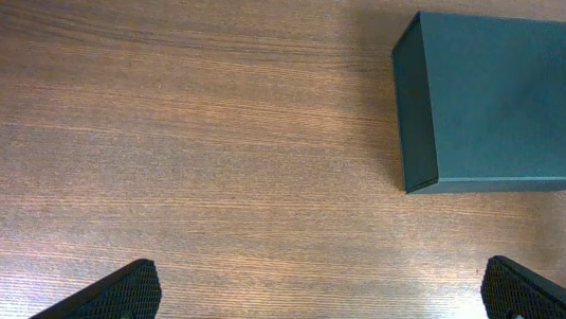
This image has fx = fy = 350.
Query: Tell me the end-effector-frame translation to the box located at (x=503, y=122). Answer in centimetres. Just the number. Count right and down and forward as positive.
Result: [17.9, 5.0, 25.2]
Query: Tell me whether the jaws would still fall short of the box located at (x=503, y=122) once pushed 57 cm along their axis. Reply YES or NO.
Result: NO
